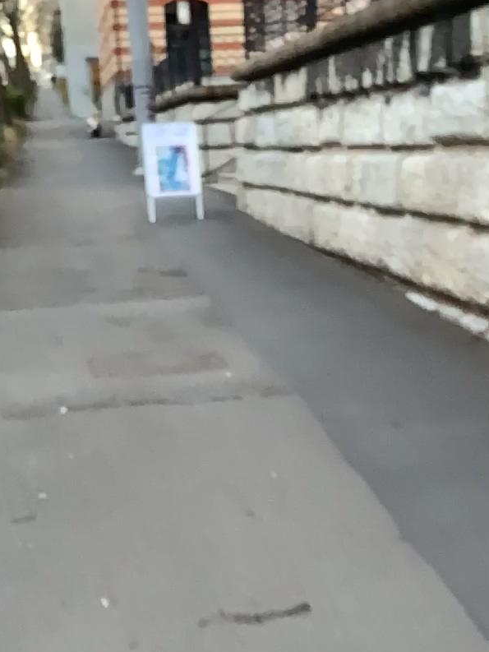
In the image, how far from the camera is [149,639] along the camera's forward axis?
3.59 meters

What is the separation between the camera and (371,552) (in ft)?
13.6

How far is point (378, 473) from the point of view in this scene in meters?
4.97

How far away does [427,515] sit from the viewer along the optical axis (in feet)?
14.7
